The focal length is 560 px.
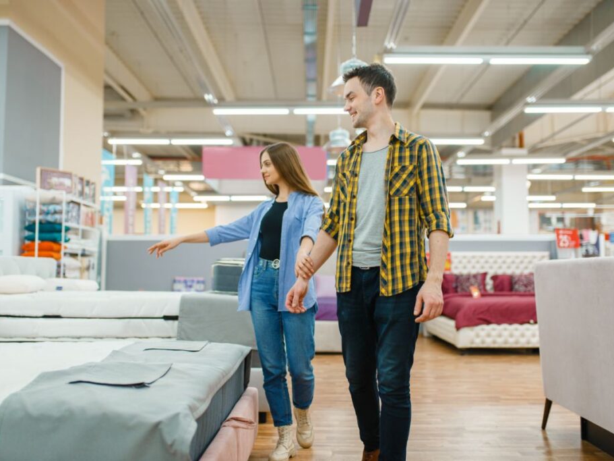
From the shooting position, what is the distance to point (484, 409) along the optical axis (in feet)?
11.1

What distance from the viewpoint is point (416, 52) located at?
680 cm

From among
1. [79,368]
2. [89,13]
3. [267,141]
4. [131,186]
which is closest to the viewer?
[79,368]

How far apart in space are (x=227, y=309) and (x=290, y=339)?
52 centimetres

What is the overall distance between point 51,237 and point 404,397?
5351 millimetres

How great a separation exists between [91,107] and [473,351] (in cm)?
640

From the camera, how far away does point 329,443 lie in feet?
8.65

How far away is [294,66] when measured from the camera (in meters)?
11.0

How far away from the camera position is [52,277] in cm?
416

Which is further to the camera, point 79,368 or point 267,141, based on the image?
point 267,141

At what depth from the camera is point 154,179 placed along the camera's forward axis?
19.8m

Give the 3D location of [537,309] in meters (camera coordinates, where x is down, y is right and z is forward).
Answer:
(0.41, 1.20, 2.92)

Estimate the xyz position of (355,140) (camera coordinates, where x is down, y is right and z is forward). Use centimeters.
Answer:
(-31, 17, 192)

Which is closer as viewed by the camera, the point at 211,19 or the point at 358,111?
the point at 358,111

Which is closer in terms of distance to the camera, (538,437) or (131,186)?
(538,437)

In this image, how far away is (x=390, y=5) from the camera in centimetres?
843

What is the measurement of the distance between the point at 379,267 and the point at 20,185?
18.9ft

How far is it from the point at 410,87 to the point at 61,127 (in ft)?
24.5

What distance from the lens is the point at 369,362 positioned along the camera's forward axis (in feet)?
6.07

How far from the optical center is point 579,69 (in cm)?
957

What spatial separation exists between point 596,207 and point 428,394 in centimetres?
2064

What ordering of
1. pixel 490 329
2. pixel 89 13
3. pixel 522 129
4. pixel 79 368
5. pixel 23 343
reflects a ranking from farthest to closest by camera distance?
pixel 522 129, pixel 89 13, pixel 490 329, pixel 23 343, pixel 79 368

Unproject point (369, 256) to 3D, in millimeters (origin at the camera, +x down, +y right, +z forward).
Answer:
(81, 196, 1761)
